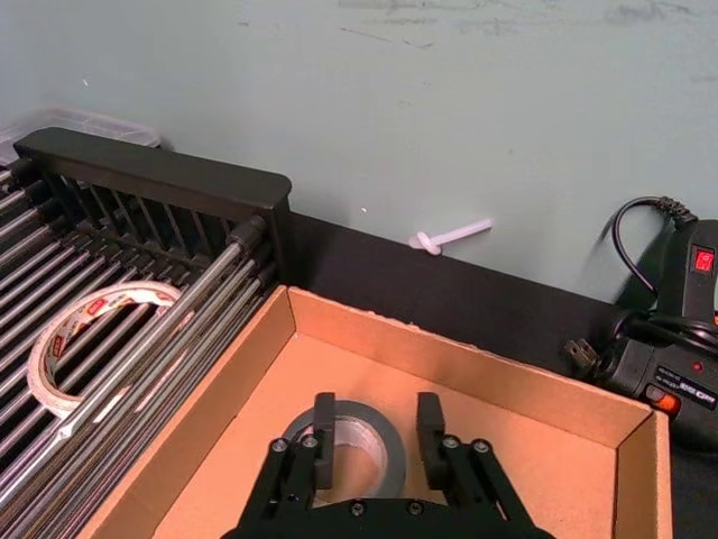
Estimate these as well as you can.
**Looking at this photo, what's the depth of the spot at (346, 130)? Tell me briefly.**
31.0 cm or so.

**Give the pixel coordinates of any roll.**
(383, 445)

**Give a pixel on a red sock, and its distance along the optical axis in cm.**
I can't tell, because I don't see any red sock.

